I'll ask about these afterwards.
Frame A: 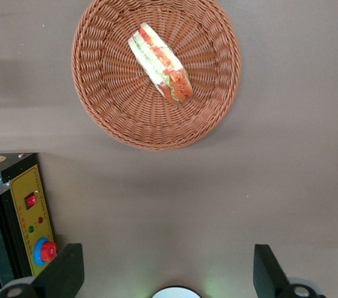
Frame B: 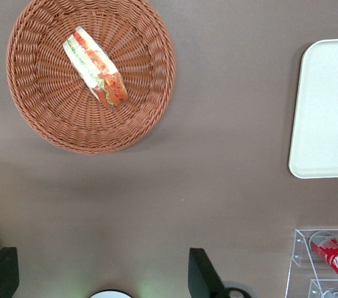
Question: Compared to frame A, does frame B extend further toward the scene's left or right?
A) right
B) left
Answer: A) right

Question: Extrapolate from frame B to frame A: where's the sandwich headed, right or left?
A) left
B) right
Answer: B) right

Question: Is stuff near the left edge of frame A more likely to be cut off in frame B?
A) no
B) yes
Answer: B) yes

